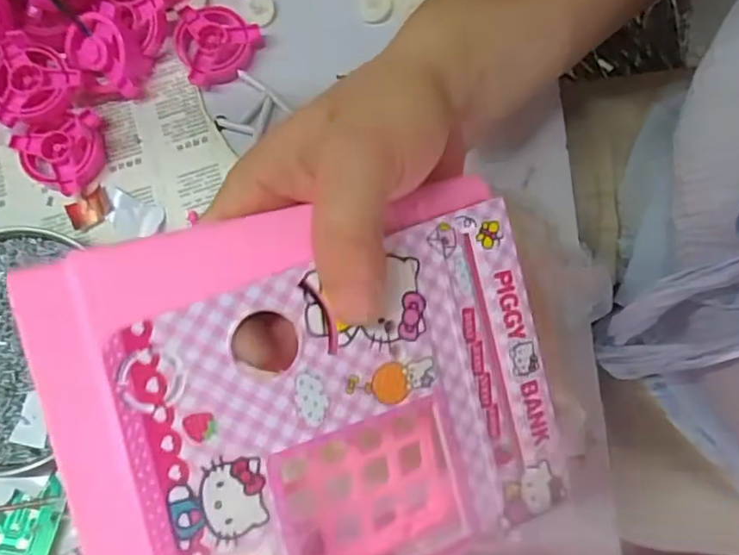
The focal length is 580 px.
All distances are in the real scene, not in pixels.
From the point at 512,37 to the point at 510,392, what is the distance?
146 millimetres

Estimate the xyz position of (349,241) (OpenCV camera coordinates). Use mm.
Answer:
(-6, -11, 172)

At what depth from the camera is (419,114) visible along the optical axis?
195 mm

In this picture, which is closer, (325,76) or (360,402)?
(360,402)

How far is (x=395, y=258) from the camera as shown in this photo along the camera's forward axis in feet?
0.646

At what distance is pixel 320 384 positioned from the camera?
18.6 cm

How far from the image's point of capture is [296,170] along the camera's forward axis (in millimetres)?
191

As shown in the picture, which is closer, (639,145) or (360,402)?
(360,402)

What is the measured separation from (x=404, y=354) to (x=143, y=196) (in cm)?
24.1

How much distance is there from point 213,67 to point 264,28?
47 mm

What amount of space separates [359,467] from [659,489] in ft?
0.933

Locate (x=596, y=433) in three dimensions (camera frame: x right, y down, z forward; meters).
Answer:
(0.129, 0.088, 0.331)

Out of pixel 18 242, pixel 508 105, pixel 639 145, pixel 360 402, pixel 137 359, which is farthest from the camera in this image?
pixel 639 145

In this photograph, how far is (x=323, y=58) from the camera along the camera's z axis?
0.377 metres

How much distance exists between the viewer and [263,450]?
178 millimetres

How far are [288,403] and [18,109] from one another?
0.951 ft

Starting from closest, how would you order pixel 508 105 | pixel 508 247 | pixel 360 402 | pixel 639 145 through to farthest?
1. pixel 360 402
2. pixel 508 247
3. pixel 508 105
4. pixel 639 145

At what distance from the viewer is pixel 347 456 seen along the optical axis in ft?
0.666

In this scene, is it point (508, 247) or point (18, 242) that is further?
point (18, 242)

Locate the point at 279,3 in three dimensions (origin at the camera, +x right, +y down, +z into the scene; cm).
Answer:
(-6.1, -18.5, 38.5)

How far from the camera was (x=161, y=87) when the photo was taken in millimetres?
380

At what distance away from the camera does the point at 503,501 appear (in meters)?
0.209

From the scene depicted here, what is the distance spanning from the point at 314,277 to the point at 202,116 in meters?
0.232
